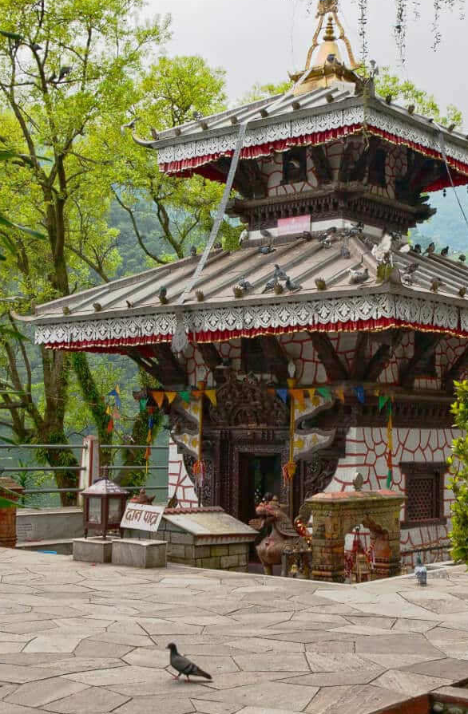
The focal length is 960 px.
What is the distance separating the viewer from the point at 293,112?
1321cm

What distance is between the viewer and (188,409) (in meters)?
14.8

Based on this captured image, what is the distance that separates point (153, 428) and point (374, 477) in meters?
6.64

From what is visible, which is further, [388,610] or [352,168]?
[352,168]

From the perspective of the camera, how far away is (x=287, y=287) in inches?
462

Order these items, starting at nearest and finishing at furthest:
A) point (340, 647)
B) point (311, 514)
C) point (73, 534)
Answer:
point (340, 647) < point (311, 514) < point (73, 534)

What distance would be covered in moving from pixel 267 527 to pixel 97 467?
3.99 m

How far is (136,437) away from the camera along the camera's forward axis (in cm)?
2327

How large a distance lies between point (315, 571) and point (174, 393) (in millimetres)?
4942

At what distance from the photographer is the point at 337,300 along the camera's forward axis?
11.2m

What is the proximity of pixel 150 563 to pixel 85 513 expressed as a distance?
186 cm

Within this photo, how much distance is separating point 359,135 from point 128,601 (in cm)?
764

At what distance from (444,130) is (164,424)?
7272 mm

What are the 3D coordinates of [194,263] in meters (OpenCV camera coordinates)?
(-0.67, -1.59, 16.37)

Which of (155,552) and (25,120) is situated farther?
(25,120)

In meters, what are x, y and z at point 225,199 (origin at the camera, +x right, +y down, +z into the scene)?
(-0.12, -2.31, 14.00)

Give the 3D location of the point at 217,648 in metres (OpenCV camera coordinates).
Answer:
(-0.11, 1.99, 6.65)

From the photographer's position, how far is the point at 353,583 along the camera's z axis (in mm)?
10562

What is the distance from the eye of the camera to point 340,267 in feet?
40.7

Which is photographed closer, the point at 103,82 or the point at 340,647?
the point at 340,647

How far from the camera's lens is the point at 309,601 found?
8.82 metres

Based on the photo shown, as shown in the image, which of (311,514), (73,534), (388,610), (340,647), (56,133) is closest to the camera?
(340,647)

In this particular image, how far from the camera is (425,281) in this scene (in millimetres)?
11881
